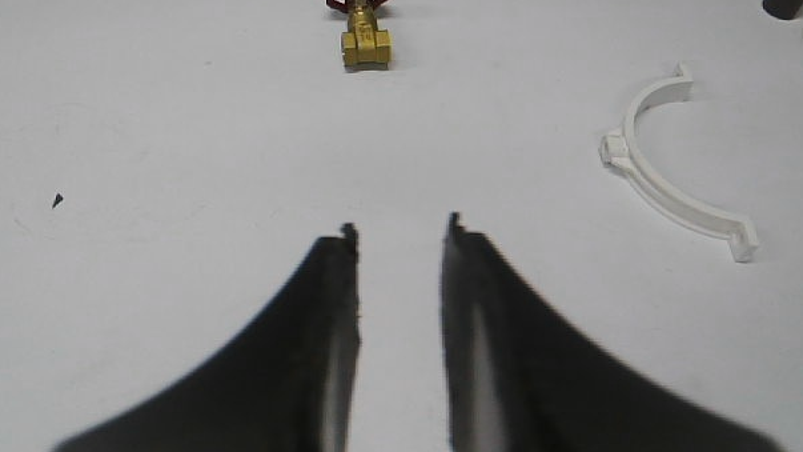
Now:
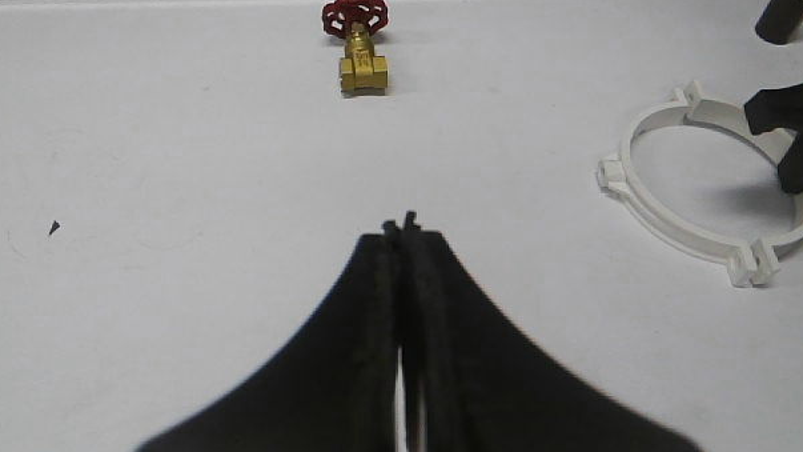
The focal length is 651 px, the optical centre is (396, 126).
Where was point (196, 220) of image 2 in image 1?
[199, 194]
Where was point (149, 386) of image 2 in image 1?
[154, 356]
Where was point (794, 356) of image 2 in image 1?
[793, 331]
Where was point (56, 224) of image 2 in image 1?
[59, 197]
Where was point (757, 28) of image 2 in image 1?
[764, 3]
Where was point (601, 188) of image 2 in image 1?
[604, 164]
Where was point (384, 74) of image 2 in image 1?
[386, 48]
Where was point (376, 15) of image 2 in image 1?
out of view
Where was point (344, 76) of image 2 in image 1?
[346, 51]
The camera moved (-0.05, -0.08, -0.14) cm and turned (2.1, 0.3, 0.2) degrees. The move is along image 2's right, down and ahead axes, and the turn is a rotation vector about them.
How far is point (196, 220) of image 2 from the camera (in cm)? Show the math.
Match in image 1: (199, 194)
Lens distortion: small
With the camera's turn undone = (199, 194) rotated by (-2.1, -0.3, -0.2) degrees = (195, 219)
Shift in x = 195 − 196 = -1 px, too small to triangulate
Depth by eye ≈ 39.7 cm
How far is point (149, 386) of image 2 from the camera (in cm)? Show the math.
Match in image 1: (154, 356)
Lens distortion: small
With the camera's turn undone = (154, 356) rotated by (-2.1, -0.3, -0.2) degrees = (148, 385)
Shift in x = 148 − 149 = -1 px, too small to triangulate
Depth by eye ≈ 32.8 cm
